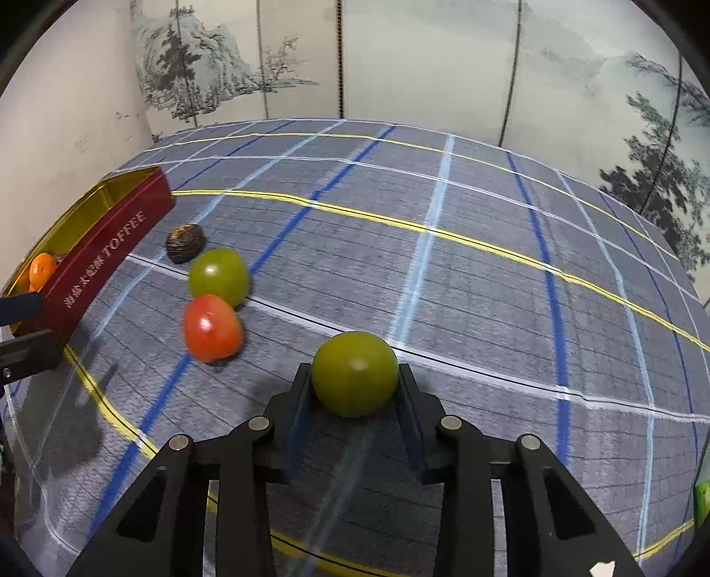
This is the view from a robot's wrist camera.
At what distance from the camera does the surface at (483,312) appear? Roughly is fine.

15 centimetres, roughly.

Which lies at a shorter distance from the camera: the surface at (385,77) or the surface at (512,229)?

The surface at (512,229), it seems.

Depth to the surface at (553,244), please. Roughly is fine.

I'd say 20 centimetres.

